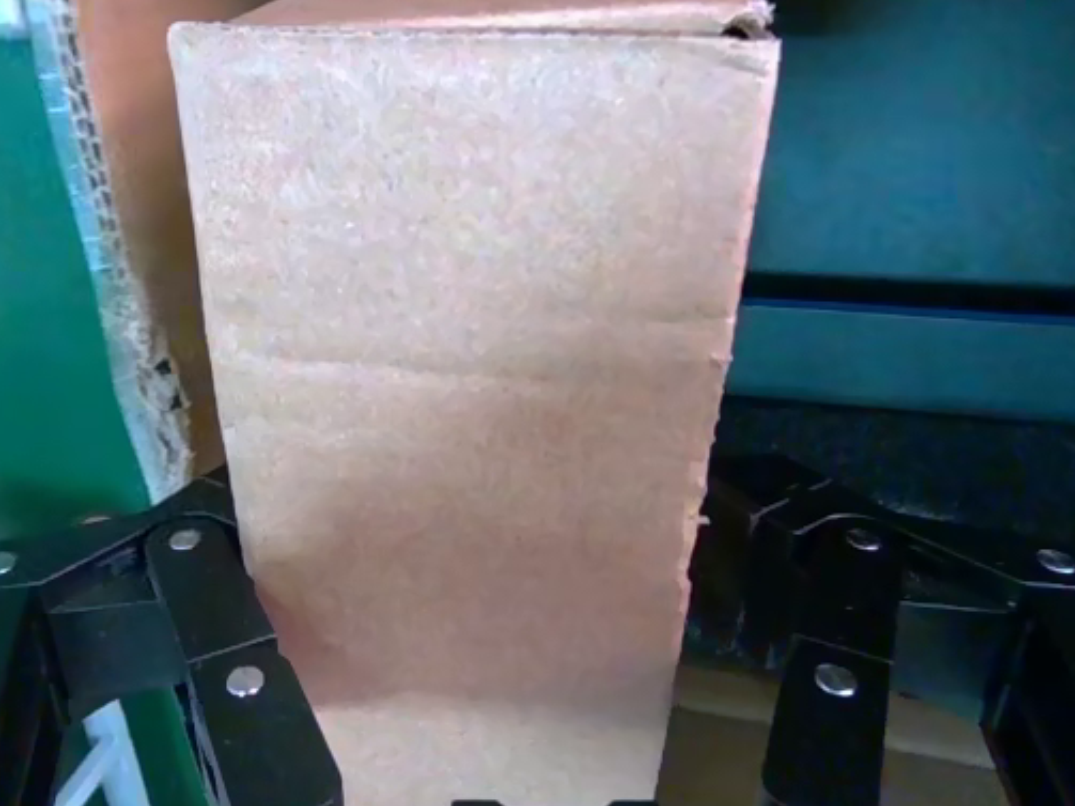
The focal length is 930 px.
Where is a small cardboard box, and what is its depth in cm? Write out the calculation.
Location: (473, 353)
Opposite edges: (218, 402), (731, 356)
Apparent size = √((731 - 218)² + (402 - 356)²) = 515 px
Physical size ≈ 5.7 cm
Depth = focal length × physical size / apparent size = 930 × 5.7 / 515 = 10.3 cm
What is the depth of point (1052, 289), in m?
0.323
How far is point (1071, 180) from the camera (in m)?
0.304
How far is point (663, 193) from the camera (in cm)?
9.1
